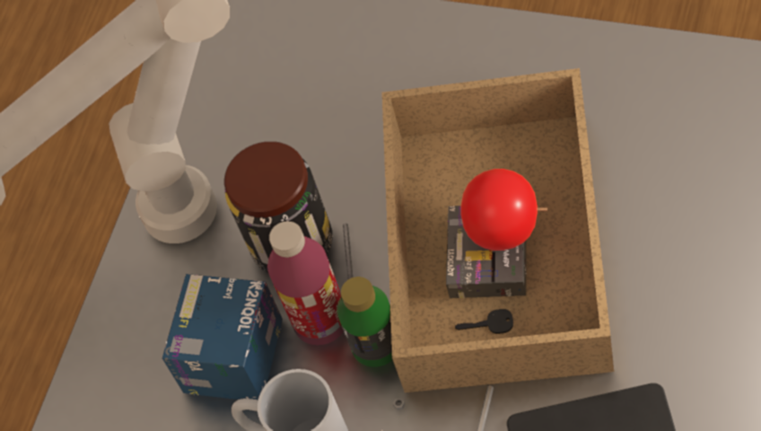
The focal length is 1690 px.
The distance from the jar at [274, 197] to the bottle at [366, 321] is 0.5 feet.
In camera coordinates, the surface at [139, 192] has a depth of 5.7 feet.
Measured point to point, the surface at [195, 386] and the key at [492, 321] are 1.0 feet apart.
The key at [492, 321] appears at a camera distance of 5.4 feet.
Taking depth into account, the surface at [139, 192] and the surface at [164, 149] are 0.4 feet apart.
